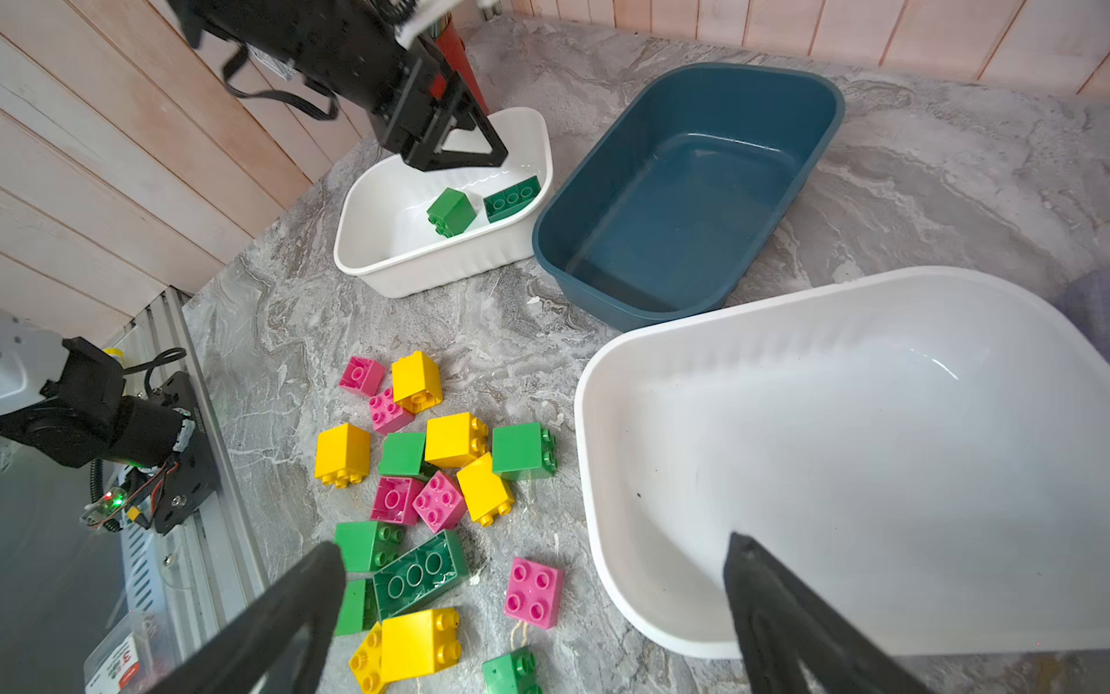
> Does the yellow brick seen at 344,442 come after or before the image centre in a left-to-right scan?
before
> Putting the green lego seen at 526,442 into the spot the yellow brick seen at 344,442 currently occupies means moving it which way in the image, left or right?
left
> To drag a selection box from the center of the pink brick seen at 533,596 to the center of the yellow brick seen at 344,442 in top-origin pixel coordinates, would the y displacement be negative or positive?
negative
